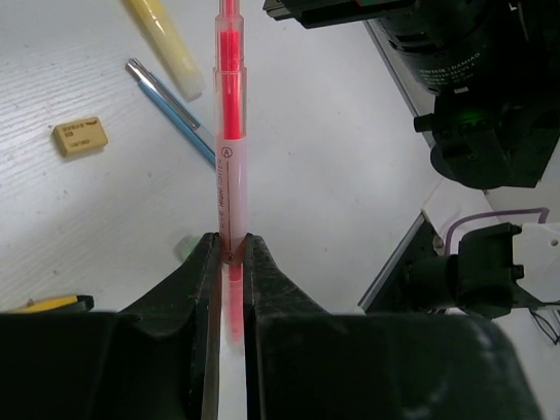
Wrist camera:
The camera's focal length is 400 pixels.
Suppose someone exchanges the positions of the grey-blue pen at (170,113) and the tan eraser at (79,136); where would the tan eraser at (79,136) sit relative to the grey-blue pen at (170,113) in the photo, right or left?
right
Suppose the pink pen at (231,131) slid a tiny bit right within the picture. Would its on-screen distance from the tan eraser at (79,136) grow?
yes
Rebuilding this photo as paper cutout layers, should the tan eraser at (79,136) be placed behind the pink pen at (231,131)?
yes
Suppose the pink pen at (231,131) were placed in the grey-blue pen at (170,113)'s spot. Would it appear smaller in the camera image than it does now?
yes
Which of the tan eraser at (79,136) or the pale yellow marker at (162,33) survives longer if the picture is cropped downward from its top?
the tan eraser
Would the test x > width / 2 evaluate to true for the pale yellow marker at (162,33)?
no
